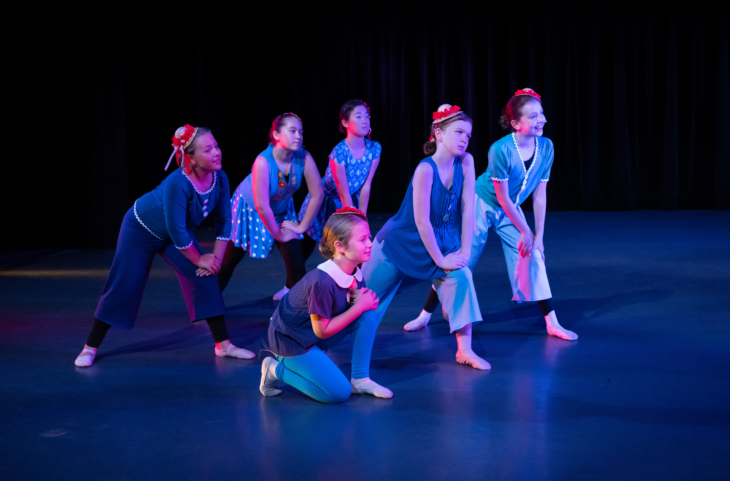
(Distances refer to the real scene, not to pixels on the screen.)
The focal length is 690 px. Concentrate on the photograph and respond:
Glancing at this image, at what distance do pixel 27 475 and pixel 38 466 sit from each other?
52 mm

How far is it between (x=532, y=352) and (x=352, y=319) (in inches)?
40.8

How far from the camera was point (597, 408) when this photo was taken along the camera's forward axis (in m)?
2.45

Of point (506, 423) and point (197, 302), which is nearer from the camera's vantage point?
point (506, 423)

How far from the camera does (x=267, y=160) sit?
3.53m

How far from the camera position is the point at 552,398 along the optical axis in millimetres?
2553

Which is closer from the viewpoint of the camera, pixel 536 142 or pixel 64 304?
pixel 536 142

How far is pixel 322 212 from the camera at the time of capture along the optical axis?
4074mm

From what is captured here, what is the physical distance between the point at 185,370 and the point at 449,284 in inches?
47.4

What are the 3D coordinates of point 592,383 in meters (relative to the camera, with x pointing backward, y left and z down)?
(-2.71, -0.89, 0.56)

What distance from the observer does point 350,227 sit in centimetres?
246

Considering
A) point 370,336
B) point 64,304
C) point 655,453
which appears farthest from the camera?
point 64,304

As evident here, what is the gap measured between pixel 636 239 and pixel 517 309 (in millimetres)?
2904

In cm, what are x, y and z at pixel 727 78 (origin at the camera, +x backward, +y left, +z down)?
(-848, -445, -199)

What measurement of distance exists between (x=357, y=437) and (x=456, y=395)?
513 mm

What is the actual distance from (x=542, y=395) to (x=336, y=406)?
77 cm

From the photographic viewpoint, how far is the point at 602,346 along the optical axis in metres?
3.19

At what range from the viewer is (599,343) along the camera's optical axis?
3.23 meters

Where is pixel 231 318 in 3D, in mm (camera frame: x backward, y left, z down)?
(-3912, 756, 443)

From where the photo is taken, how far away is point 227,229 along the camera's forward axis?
3248 millimetres

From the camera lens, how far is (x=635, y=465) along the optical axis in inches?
78.9

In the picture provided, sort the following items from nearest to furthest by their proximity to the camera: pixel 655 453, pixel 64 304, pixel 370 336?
pixel 655 453 < pixel 370 336 < pixel 64 304

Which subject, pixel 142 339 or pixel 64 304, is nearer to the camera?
pixel 142 339
